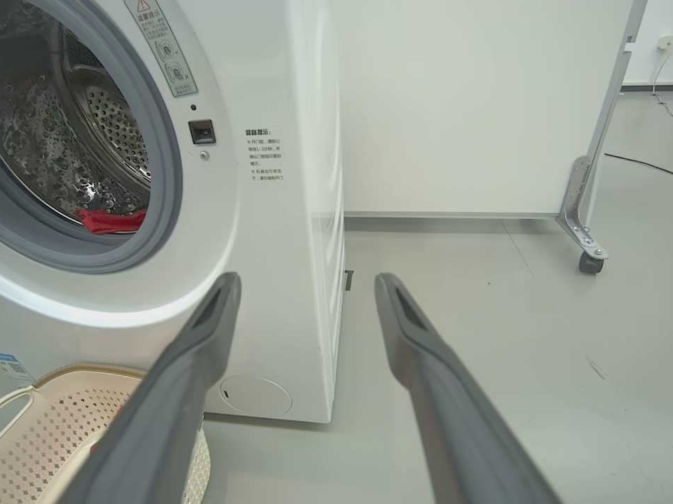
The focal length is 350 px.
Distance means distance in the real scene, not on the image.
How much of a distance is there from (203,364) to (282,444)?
1.457ft

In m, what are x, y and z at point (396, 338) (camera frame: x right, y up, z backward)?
(0.015, -0.022, -0.090)

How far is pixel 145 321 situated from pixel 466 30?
742 millimetres

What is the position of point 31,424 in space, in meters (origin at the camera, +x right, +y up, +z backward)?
(-0.377, -0.213, -0.361)

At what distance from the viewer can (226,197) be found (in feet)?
0.957

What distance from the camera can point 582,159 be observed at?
2.655ft

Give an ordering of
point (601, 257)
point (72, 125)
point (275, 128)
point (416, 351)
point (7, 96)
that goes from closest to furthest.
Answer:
point (416, 351) < point (275, 128) < point (7, 96) < point (72, 125) < point (601, 257)

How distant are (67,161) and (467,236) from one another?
857mm

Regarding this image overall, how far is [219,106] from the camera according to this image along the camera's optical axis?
0.254 metres

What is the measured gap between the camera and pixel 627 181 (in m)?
1.182

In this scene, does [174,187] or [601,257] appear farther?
[601,257]

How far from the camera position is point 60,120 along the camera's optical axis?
20.28 inches

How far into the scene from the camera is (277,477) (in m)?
0.406

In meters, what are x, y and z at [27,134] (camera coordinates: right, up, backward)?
(-0.448, 0.175, -0.458)

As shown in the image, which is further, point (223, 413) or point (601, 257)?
point (601, 257)

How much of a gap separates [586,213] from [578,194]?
5.6 cm

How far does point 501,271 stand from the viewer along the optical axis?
30.84 inches

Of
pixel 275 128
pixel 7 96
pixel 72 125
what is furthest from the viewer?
pixel 72 125

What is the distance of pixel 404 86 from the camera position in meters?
0.744

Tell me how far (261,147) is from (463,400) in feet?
0.753

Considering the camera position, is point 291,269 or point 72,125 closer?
point 291,269

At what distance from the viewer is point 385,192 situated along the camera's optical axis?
33.87 inches
